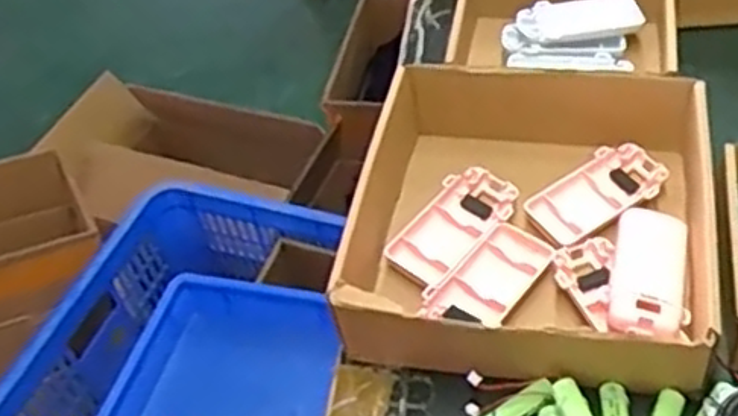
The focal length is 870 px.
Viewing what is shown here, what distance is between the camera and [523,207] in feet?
1.866

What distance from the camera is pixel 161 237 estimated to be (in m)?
1.176

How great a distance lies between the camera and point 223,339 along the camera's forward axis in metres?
1.047

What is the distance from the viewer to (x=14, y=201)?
4.077 ft

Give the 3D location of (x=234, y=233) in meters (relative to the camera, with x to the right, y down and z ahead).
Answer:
(-0.177, 0.031, 1.185)

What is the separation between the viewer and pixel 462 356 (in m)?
0.478

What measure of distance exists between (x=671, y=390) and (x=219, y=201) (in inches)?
30.98

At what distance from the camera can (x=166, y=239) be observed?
3.866 ft

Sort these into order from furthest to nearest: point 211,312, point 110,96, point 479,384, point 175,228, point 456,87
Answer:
point 110,96, point 175,228, point 211,312, point 456,87, point 479,384

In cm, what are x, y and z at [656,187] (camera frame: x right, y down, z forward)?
(18.8, -1.3, 55.4)

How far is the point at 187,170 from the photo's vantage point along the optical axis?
1308 mm

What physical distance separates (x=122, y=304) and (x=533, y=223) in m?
0.748

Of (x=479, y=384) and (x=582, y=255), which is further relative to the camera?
(x=582, y=255)

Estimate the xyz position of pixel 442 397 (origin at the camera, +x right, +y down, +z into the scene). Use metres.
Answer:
(0.043, 0.107, 0.502)

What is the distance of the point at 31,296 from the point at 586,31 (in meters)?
0.752

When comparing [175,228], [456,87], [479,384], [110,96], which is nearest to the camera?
[479,384]

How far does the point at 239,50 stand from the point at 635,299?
145.8cm

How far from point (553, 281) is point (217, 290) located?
579 millimetres

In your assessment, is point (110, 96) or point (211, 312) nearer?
point (211, 312)

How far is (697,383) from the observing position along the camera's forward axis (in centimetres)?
45.8

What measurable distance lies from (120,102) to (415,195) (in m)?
0.888

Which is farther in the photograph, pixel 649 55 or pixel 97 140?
pixel 97 140

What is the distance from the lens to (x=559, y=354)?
464 mm
